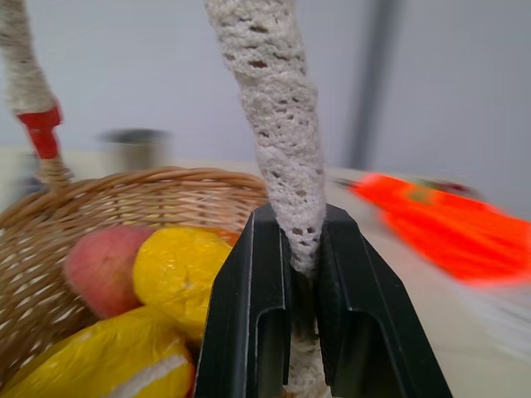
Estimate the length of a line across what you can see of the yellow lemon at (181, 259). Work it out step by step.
Physical size ≈ 4.8 cm
Edge pixels: (164, 312), (192, 228)
Apparent size = sqrt((192 - 164)^2 + (312 - 228)^2) = 89 px
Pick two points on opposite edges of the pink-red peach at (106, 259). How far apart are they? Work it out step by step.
Physical size ≈ 5.6 cm
Edge pixels: (96, 314), (113, 226)
Apparent size = sqrt((113 - 96)^2 + (314 - 226)^2) = 90 px
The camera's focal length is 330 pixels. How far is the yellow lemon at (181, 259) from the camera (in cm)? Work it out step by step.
Depth = focal length * physical size / apparent size = 330 * 4.8 / 89 = 17.8 cm
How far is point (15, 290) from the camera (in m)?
0.198
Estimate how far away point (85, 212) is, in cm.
23.9
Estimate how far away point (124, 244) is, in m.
0.192
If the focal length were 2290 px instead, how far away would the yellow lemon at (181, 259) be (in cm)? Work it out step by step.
Depth = focal length * physical size / apparent size = 2290 * 4.8 / 89 = 123.5 cm
